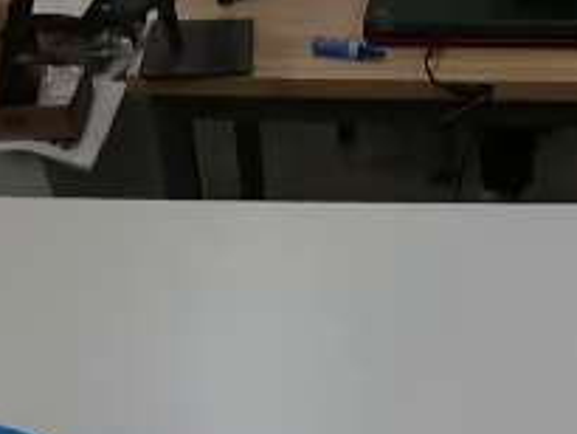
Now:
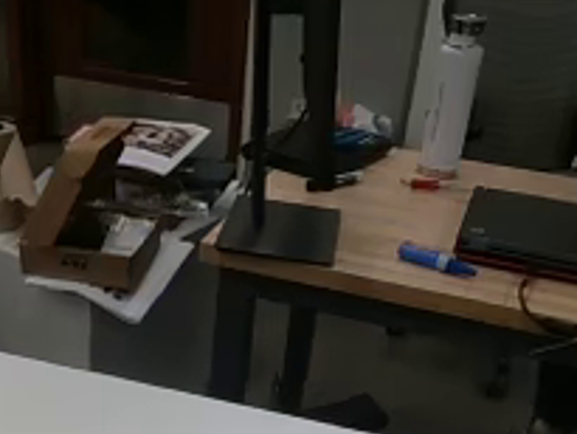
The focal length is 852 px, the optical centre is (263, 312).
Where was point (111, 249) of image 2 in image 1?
[47, 101]
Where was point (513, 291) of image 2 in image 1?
[420, 64]
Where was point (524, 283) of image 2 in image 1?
[429, 54]
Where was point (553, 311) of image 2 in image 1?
[459, 76]
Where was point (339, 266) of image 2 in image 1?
[258, 72]
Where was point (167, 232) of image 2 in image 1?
[98, 75]
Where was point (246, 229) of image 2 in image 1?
[164, 53]
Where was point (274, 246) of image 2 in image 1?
[195, 65]
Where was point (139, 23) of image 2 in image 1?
out of view
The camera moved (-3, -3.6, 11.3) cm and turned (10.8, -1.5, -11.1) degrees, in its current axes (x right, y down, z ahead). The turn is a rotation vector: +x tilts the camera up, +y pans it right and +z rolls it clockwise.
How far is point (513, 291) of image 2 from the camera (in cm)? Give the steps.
Match in image 1: (420, 64)
Lens distortion: small
With the camera's turn undone = (420, 64) rotated by (-10.8, 1.5, 11.1) degrees = (466, 265)
Disparity in x = 466 − 513 = -47 px
Pixels from centre = 466 − 263 = 203 px
Depth = (focal length × move right − pixels from centre × move ahead) / disparity = (852 × (-3) − 203 × 11.3) / (-47) = (-2556 − 2293.9) / (-47) = -4849.9 / (-47) = 103.2 cm
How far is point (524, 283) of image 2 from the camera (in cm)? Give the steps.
Match in image 1: (429, 54)
Lens distortion: small
With the camera's turn undone = (429, 54) rotated by (-10.8, 1.5, 11.1) degrees = (476, 257)
Disparity in x = 476 − 524 = -48 px
Pixels from centre = 476 − 263 = 213 px
Depth = (focal length × move right − pixels from centre × move ahead) / disparity = (852 × (-3) − 213 × 11.3) / (-48) = (-2556 − 2406.9) / (-48) = -4962.9 / (-48) = 103.4 cm
